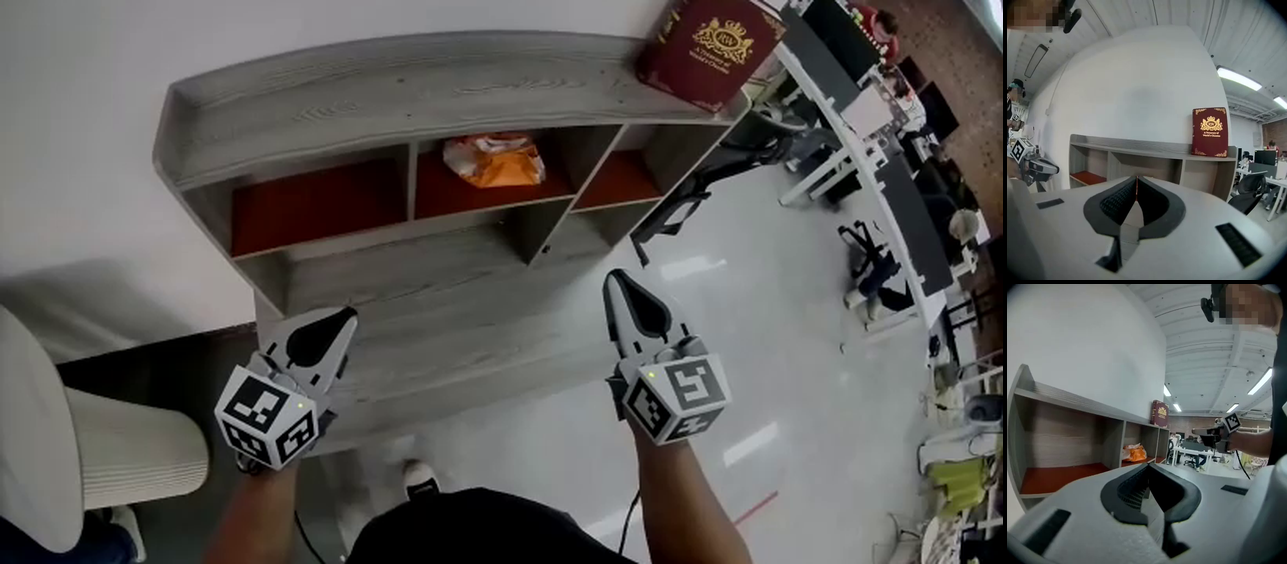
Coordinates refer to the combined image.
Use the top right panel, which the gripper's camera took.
**Does the point at column 1152, row 164 lie beyond 30 cm of the camera? True or false?**
true

**Can you tell if the point at column 1075, row 128 is more than 30 cm away from the camera? True or false?**
true

**How distant is the point at column 1074, row 93 from the point at column 1152, row 164?**
100.5 cm

**Estimate how far from the lens the point at column 1136, row 109 is.**
47.2 cm

**If I'm looking through this camera, how far away is the point at column 1196, row 93?**
42.9 cm

**please estimate depth for the point at column 1074, row 93**
58.8 cm

**Let me know the depth of the point at column 1094, row 141.**
49.6 cm

**How far does the point at column 1184, row 95 lie from the point of view of this shot?**
43.8 cm

